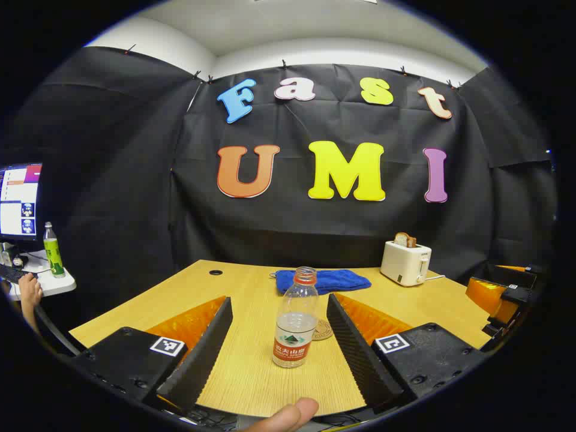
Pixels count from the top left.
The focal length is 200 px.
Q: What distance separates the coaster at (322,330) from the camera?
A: That's 327 millimetres.
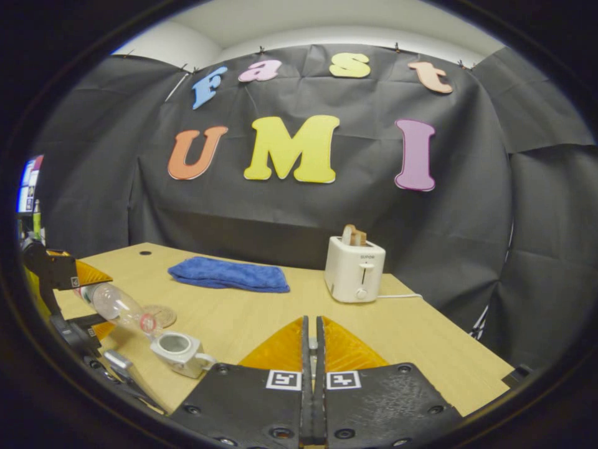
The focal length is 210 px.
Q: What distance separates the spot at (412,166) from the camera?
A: That's 546 millimetres.
